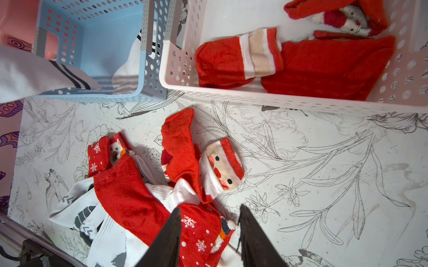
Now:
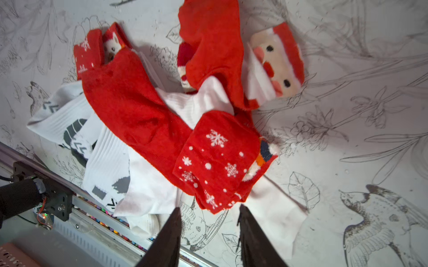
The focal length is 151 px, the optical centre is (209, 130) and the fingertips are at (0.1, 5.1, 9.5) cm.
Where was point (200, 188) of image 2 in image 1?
[180, 262]
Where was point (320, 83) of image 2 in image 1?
[255, 175]
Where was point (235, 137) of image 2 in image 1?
[201, 219]
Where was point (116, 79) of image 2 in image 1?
[118, 181]
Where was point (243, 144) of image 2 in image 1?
[208, 224]
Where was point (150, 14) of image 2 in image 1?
[143, 125]
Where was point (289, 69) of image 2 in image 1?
[230, 171]
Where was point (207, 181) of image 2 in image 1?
[184, 256]
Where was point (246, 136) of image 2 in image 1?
[209, 217]
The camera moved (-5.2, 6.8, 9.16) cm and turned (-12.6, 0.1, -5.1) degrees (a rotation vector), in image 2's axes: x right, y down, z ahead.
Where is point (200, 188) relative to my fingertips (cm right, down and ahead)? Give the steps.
Match in image 1: (180, 262)
Lens distortion: small
With the camera's turn undone = (180, 262) rotated by (12.6, -0.1, 5.1) degrees = (175, 210)
Shift in x = 175 - 200 = -25 px
Pixels from centre = 175 - 209 = -34 px
Depth = (focal length × move right - pixels from centre × move ahead) / shift = (151 × (-5.2) - (-34) × 9.16) / (-25) = (-785.2 - (-311.44)) / (-25) = -473.76 / (-25) = 19.0 cm
Right of the camera ≈ -1.2 cm
Down from the camera ≈ 6.9 cm
Offset = (right, down, depth) - fingertips = (-1.2, 6.9, 19.0) - (0.1, 5.1, 9.5) = (-1.3, 1.8, 9.5) cm
Between the fingers? no
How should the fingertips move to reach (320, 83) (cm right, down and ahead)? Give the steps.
Match in image 1: (255, 175)
Lens distortion: small
With the camera's turn undone = (255, 175) rotated by (12.6, -0.1, 5.1) degrees = (250, 144)
Shift in x = 250 - 320 = -70 px
Pixels from centre = 250 - 209 = 41 px
Depth = (focal length × move right - pixels from centre × move ahead) / shift = (151 × (-5.2) - 41 × 9.16) / (-70) = (-785.2 - 375.56) / (-70) = -1160.76 / (-70) = 16.6 cm
Right of the camera ≈ 12.2 cm
Down from the camera ≈ -4.9 cm
Offset = (right, down, depth) - fingertips = (12.2, -4.9, 16.6) - (0.1, 5.1, 9.5) = (12.1, -10.0, 7.1) cm
Between the fingers? no
